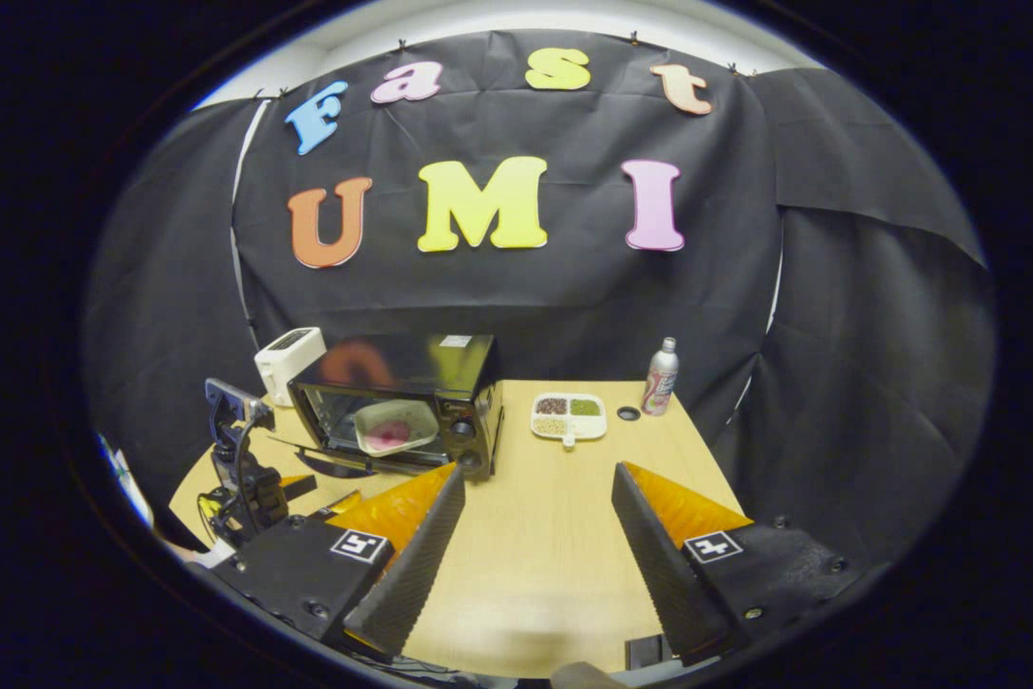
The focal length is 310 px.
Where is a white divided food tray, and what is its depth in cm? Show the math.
Location: (560, 424)
Endpoints: (530, 419), (605, 419)
Apparent size = 605 - 530 = 75 px
Actual size: about 15.5 cm
Depth = focal length * actual size / apparent size = 310 * 15.5 / 75 = 64.1 cm
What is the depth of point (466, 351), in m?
0.51
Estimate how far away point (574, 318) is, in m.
0.81
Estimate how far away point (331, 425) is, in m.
0.46
